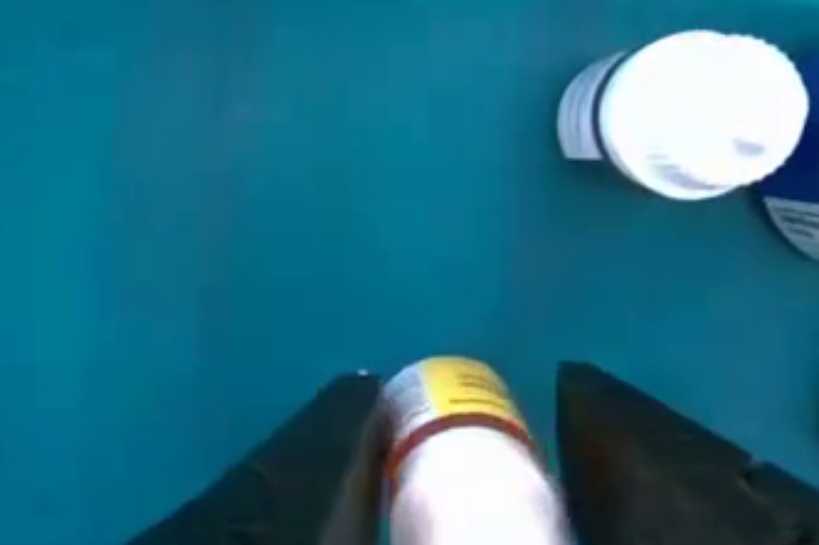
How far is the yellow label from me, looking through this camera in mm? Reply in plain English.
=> Around 97 millimetres.
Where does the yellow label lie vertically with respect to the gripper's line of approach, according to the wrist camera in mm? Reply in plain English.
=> I'd say 7 millimetres up.
